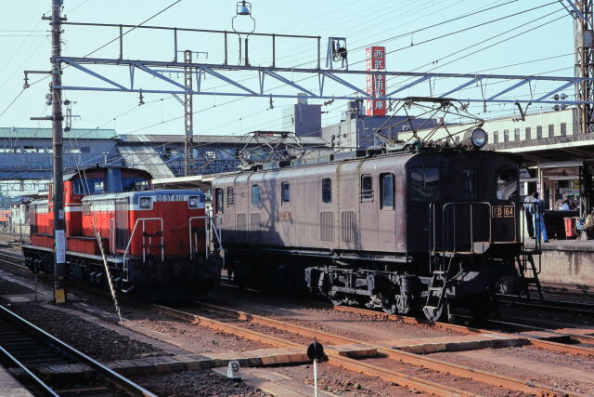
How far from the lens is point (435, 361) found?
10.9 metres

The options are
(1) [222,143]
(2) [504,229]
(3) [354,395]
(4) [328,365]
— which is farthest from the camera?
(1) [222,143]

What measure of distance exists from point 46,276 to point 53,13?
12607mm

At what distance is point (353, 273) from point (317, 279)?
1946 mm

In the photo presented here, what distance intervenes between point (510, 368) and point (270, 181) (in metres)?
10.6

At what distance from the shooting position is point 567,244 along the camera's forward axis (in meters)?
23.0

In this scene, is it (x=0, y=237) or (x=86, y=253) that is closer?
(x=86, y=253)

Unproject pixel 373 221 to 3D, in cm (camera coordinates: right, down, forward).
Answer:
(164, 50, 1612)

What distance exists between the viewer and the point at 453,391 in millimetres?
9086

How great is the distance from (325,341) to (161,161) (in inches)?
2225

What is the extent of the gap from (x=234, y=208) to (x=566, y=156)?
10456 millimetres

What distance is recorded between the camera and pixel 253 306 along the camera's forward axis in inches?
747

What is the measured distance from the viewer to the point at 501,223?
15586 millimetres

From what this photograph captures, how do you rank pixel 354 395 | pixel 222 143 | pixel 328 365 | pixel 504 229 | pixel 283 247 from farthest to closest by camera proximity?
pixel 222 143 > pixel 283 247 > pixel 504 229 > pixel 328 365 > pixel 354 395

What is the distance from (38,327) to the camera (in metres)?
15.0

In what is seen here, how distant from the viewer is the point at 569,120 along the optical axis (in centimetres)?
5300

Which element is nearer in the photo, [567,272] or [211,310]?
[211,310]

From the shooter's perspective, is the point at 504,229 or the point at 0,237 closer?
the point at 504,229

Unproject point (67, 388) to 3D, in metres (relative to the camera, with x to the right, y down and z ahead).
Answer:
(-3.13, 2.58, 10.23)

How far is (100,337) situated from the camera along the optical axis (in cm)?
1384

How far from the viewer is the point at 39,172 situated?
6162cm

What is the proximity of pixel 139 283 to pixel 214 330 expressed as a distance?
12.7 feet

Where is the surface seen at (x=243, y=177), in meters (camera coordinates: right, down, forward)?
(-1.56, -0.63, 22.00)
